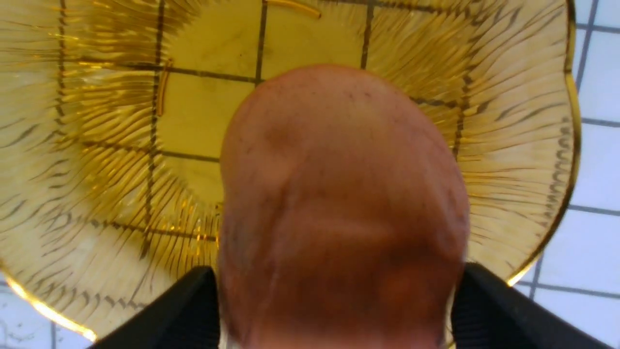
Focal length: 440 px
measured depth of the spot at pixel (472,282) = 0.102 m.
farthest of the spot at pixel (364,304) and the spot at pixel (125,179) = The spot at pixel (125,179).
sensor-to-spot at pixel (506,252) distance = 0.202 m.
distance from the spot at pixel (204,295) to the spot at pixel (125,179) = 0.128 m.
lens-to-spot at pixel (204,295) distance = 0.104 m.
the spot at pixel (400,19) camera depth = 0.192 m.
